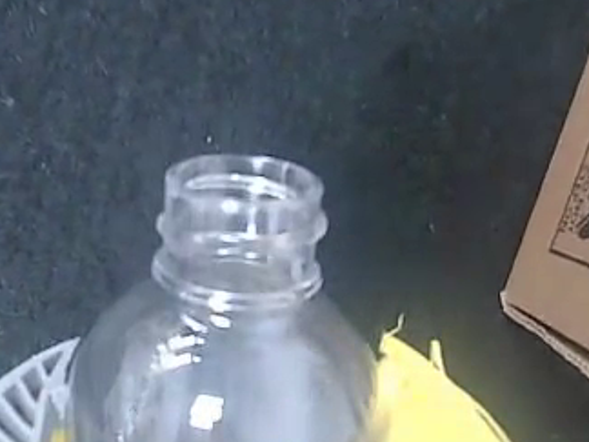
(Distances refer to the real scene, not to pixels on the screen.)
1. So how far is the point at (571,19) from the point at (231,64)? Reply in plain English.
The distance from the point at (571,19) to the point at (231,64) is 2.7 in.
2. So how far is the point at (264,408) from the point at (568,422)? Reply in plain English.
The distance from the point at (264,408) to the point at (568,422) is 4.2 in.
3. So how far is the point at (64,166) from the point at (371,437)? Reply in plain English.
The distance from the point at (64,166) to the point at (371,437) is 3.6 in.
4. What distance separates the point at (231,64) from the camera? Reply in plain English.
The point at (231,64) appears at a camera distance of 6.7 in.
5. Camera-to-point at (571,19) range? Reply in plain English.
From where the picture was taken, the point at (571,19) is about 7.0 in away.
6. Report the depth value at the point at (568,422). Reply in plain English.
The distance from the camera to the point at (568,422) is 7.4 in.
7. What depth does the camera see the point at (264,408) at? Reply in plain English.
The z-distance from the camera to the point at (264,408) is 4.2 in.
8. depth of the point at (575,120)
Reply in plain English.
The z-distance from the camera to the point at (575,120) is 6.9 in.
